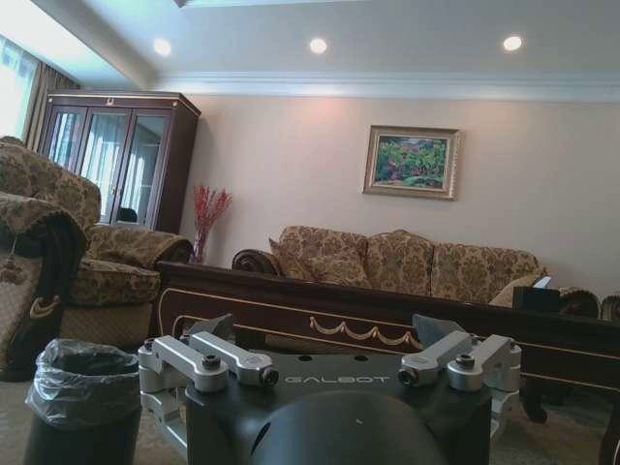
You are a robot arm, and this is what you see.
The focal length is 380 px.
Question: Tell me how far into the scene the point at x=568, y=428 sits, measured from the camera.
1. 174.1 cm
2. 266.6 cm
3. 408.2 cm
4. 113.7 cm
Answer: 1. 174.1 cm

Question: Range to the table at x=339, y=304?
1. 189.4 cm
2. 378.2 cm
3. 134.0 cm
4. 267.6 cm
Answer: 3. 134.0 cm

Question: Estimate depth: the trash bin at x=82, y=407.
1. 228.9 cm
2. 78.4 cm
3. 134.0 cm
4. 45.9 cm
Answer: 2. 78.4 cm

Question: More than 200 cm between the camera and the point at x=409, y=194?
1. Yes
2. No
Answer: 1. Yes

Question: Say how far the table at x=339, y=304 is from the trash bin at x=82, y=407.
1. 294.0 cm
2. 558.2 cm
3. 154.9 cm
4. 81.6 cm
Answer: 4. 81.6 cm

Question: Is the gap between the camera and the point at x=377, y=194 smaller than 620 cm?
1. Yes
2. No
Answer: 1. Yes

